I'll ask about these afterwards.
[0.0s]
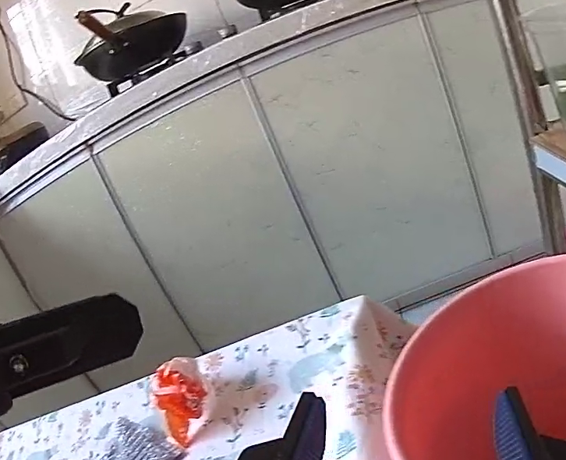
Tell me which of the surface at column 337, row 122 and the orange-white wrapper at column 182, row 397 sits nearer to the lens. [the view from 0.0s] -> the orange-white wrapper at column 182, row 397
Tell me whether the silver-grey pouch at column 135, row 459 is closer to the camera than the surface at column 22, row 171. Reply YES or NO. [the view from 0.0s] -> YES
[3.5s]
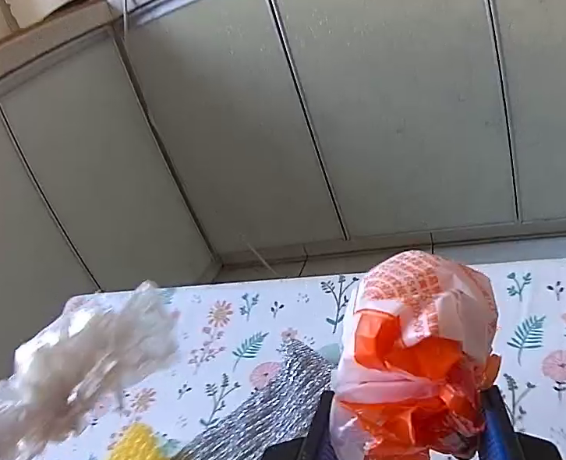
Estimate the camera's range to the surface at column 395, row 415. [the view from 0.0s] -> ~0.25 m
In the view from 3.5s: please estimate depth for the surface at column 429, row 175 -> ~0.96 m
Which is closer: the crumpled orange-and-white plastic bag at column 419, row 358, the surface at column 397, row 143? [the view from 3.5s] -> the crumpled orange-and-white plastic bag at column 419, row 358
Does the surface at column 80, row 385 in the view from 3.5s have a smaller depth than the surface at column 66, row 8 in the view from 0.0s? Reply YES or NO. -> YES
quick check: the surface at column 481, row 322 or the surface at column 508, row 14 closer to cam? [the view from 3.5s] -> the surface at column 481, row 322
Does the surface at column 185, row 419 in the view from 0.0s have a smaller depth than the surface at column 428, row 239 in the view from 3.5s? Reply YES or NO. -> YES
